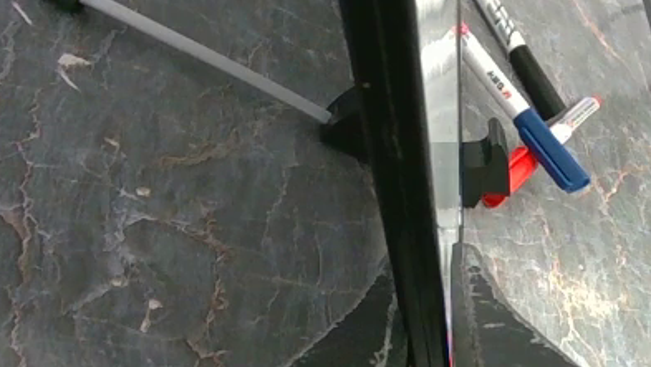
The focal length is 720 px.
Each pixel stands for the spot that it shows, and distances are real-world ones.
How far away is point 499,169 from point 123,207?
0.134 m

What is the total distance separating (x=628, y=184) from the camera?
36.6 centimetres

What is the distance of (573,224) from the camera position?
1.027ft

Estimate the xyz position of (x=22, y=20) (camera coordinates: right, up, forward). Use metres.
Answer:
(-0.079, 0.044, 0.205)

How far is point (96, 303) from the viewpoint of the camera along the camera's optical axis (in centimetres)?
17.6

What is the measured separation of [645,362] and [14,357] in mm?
240

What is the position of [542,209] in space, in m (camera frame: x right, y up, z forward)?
(0.095, -0.011, 0.305)

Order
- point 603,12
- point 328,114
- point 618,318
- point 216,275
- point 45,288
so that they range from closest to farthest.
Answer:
point 45,288 < point 216,275 < point 328,114 < point 618,318 < point 603,12

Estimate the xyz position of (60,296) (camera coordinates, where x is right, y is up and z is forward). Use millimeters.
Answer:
(-58, -25, 172)

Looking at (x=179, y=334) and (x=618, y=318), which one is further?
(x=618, y=318)

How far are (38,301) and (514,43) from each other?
262 mm

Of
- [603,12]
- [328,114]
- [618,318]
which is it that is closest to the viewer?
[328,114]

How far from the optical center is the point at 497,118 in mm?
313

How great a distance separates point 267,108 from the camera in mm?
241

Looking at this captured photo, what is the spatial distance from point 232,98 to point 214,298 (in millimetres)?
70

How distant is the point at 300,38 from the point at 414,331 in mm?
196

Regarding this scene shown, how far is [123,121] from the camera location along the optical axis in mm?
207

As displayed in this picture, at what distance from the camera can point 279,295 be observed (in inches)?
8.07

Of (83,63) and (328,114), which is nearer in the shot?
(83,63)

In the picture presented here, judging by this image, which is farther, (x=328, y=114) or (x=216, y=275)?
(x=328, y=114)

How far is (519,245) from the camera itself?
281 mm

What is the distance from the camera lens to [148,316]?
0.595 ft

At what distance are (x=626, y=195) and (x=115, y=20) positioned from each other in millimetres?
264
